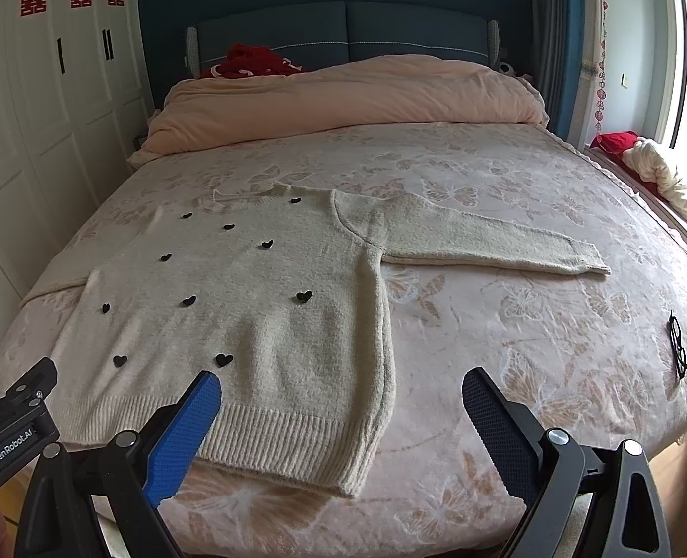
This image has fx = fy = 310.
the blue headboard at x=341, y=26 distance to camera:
1.346 meters
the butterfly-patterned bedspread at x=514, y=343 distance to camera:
0.316 meters
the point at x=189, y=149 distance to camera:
0.903 meters
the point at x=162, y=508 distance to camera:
0.192 meters
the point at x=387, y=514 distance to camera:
0.200 meters
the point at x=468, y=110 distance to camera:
1.058 meters
